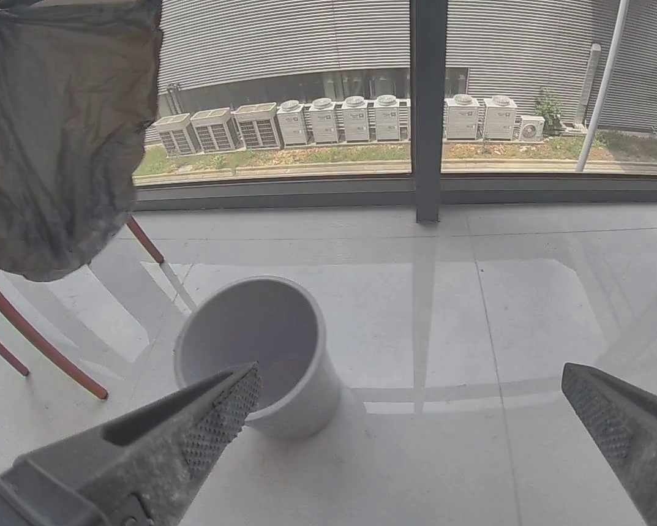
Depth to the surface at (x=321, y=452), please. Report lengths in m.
0.552 m
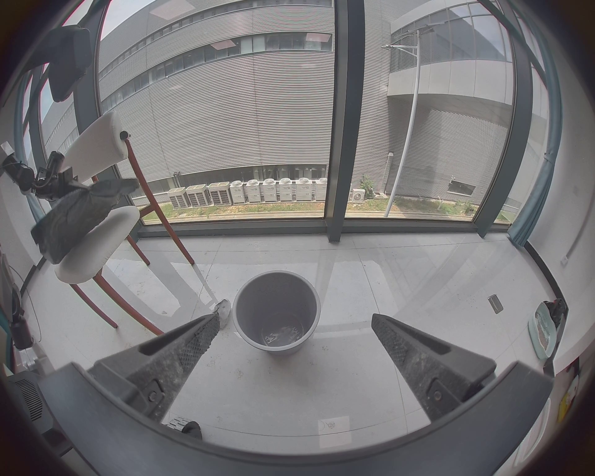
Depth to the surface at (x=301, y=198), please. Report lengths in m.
0.877 m
